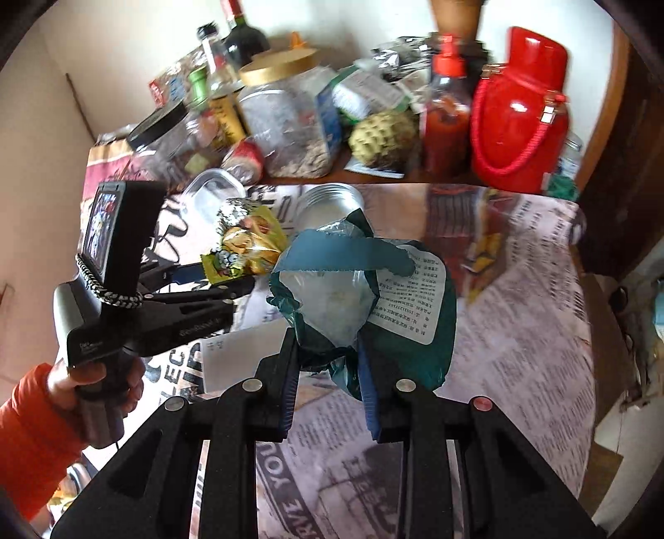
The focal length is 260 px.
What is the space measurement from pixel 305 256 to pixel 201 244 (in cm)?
21.1

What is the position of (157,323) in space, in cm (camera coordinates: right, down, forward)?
(-9.3, 2.8, 11.9)

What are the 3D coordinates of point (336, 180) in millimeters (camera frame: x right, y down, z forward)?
(15, -114, 295)

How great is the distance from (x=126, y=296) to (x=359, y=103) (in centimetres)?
33.9

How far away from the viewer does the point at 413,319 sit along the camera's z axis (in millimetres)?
117

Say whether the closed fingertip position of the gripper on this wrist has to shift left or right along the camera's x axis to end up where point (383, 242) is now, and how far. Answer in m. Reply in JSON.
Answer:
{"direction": "right", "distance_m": 0.030}

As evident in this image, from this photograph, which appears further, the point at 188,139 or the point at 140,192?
the point at 188,139

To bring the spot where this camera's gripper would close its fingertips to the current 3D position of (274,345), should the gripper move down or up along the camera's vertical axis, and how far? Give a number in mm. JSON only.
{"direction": "down", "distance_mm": 23}

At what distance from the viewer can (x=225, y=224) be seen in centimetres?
22.7

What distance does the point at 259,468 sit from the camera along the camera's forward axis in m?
0.154

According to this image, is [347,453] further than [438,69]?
No

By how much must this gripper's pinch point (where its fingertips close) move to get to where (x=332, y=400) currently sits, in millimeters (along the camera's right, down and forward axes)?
(5, 58, 46)

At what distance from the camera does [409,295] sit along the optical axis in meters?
0.124

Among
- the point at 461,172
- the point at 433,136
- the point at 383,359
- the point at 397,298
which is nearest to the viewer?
the point at 383,359

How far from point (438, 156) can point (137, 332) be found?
12.79 inches

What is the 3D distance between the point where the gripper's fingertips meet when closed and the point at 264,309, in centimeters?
11.0

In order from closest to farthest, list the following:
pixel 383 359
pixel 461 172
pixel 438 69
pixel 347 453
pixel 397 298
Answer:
1. pixel 383 359
2. pixel 397 298
3. pixel 347 453
4. pixel 438 69
5. pixel 461 172

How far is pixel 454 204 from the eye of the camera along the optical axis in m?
0.239

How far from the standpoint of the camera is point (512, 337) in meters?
0.166

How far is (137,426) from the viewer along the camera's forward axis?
0.597 feet

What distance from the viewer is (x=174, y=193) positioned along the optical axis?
0.942 feet

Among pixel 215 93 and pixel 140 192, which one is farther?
pixel 215 93

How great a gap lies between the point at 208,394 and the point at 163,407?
0.502ft

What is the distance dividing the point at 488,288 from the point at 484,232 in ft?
0.209

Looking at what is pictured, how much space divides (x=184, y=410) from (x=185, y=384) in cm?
17.4

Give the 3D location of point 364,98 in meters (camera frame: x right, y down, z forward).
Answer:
(0.054, -0.238, 0.283)

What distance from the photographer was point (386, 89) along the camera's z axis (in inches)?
11.82
